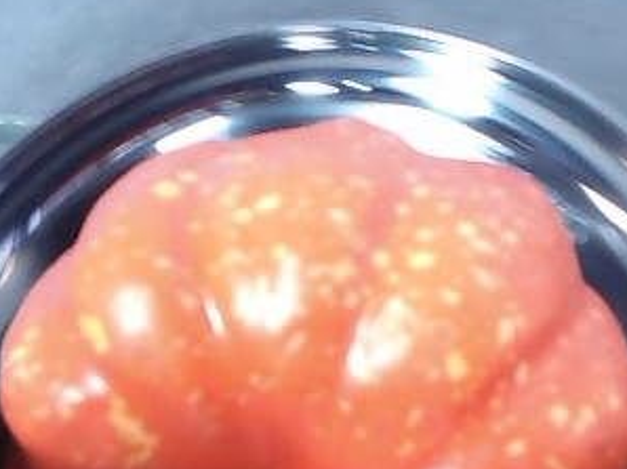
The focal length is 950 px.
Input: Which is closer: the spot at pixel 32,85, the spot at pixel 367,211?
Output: the spot at pixel 367,211
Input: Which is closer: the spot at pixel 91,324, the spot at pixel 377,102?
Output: the spot at pixel 91,324
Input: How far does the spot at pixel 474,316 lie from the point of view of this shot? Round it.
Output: 11 cm
